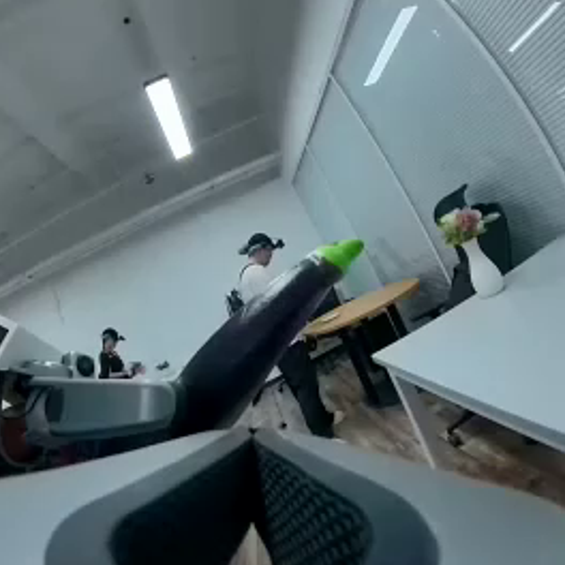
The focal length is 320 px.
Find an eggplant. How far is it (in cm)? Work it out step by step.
Pixel: (230, 369)
Edges: (235, 313), (283, 349)
Size in pixels = √((283 - 235)² + (349 - 313)²) = 60 px
True size ≈ 3.4 cm
Depth = focal length · true size / size in pixels = 320 · 3.4 / 60 = 18.1 cm
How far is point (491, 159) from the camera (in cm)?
135.8
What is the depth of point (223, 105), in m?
4.12
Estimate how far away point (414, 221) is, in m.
2.25
